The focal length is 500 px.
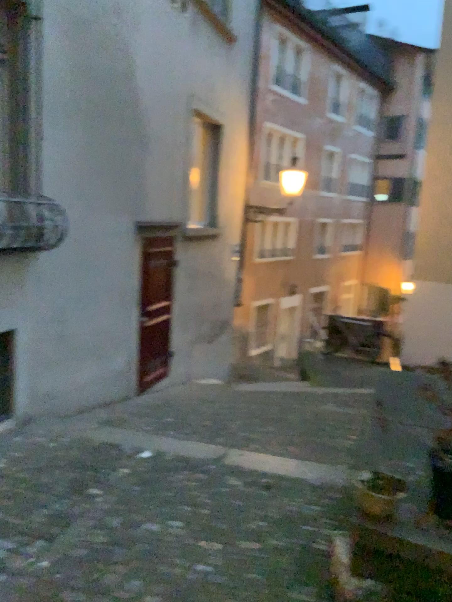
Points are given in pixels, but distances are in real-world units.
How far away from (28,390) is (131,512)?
1.98 metres

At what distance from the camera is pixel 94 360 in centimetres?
483

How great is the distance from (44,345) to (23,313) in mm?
362

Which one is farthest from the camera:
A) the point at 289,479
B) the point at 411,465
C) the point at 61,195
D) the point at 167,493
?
the point at 61,195

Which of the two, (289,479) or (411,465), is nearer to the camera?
(411,465)

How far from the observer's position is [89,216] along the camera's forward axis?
4.53 metres

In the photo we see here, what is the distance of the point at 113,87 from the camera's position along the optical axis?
14.8 ft

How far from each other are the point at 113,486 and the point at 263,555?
1.10m

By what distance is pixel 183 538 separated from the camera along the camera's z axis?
8.17 ft

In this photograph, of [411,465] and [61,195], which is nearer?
[411,465]

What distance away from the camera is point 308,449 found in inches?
173

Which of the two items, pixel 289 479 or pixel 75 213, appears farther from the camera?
pixel 75 213

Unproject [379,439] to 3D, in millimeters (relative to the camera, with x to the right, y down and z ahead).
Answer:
(763, 721, 2500)

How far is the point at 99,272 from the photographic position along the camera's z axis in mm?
4793

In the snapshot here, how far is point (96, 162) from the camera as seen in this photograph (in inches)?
176

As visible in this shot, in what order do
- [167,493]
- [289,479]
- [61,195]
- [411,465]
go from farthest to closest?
[61,195] > [289,479] > [167,493] > [411,465]

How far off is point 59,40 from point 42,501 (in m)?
3.32

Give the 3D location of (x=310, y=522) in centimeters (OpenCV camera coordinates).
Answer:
(47, 125, 278)

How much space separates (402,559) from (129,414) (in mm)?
3324

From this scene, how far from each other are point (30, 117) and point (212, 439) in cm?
304

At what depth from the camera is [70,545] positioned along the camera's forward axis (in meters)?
2.34

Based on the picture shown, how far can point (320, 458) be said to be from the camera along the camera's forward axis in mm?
4098

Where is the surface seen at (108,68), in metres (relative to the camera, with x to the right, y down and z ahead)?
(-1.02, -1.98, 4.42)
